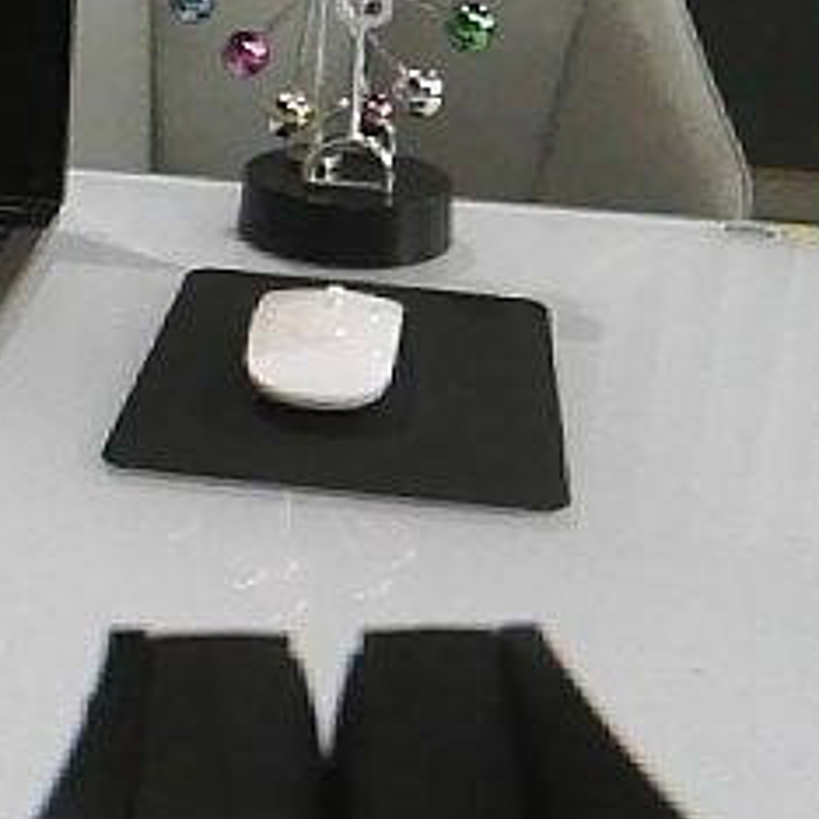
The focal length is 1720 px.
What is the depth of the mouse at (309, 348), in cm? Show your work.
Actual span ≈ 5.6 cm
Edge pixels: (246, 348), (397, 348)
Span in pixels = 397 - 246 = 151 px
Distance from the camera = focal length × actual span / span in pixels = 1720 × 5.6 / 151 = 63.8 cm
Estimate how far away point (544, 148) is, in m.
1.032
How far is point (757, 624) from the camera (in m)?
0.524
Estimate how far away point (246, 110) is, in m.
1.051
